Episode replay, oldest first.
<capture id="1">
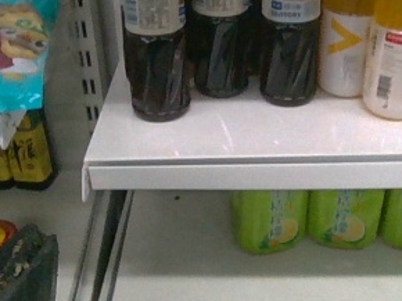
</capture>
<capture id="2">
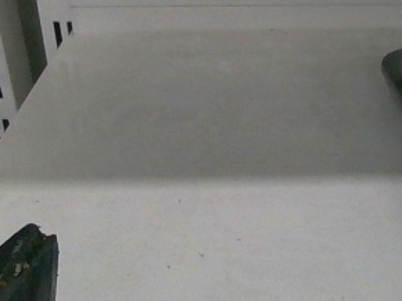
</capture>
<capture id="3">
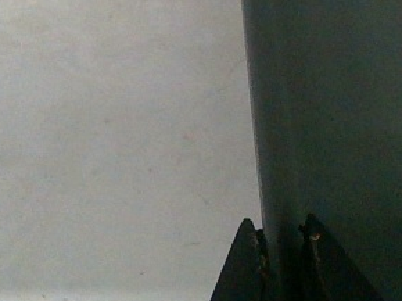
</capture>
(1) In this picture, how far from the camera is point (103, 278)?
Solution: About 22.2 centimeters.
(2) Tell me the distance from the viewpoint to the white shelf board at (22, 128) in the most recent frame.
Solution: About 27.4 centimeters.
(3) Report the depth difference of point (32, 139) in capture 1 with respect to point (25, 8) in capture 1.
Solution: About 24.8 centimeters.
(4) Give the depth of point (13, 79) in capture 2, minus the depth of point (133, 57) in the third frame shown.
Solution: 20.8 centimeters.
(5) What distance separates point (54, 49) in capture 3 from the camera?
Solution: About 30.9 centimeters.
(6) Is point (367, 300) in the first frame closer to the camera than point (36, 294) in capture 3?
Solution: No.
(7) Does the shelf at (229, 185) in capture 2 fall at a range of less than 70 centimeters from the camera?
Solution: Yes.
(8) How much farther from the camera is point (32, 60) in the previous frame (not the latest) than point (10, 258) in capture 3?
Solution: 28.4 centimeters.
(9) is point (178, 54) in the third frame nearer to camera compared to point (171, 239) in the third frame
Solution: No.
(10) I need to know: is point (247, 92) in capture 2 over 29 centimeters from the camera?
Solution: Yes.
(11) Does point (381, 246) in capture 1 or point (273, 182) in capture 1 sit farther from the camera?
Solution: Point (381, 246) in capture 1.
